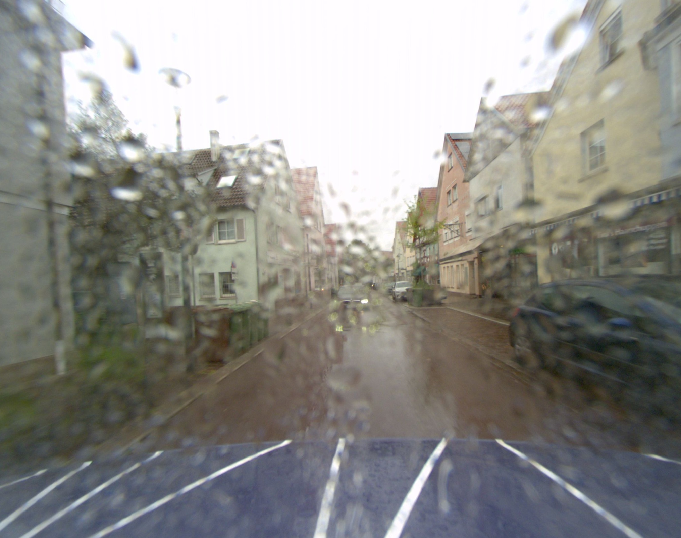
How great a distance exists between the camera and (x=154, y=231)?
8.77m

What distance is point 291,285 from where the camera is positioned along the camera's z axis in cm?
2242

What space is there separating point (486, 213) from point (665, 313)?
578 inches

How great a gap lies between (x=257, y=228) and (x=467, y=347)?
43.8ft

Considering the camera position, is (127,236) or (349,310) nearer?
(127,236)

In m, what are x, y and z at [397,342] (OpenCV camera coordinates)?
(1.56, 2.01, 8.22)

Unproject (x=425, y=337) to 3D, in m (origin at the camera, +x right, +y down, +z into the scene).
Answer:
(2.50, 2.02, 8.87)

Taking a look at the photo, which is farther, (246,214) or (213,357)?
(246,214)

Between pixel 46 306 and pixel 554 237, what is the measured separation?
14.5 meters

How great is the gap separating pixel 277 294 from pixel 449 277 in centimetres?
1575

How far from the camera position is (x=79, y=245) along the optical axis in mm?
7825

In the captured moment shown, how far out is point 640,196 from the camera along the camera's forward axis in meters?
7.23

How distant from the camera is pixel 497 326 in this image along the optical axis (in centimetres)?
982

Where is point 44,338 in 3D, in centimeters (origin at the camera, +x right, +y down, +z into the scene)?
(-514, 122, 528)

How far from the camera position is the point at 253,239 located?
57.1 feet

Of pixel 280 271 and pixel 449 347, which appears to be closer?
pixel 449 347

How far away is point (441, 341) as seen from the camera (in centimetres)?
820

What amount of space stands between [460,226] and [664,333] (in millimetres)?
21555

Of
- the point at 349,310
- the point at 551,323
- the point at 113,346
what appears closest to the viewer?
the point at 551,323

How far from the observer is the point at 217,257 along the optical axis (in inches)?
696

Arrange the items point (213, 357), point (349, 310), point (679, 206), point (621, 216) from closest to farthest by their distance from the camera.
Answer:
1. point (213, 357)
2. point (679, 206)
3. point (621, 216)
4. point (349, 310)

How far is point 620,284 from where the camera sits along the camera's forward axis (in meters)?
8.55

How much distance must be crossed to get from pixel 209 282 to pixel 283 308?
490 cm
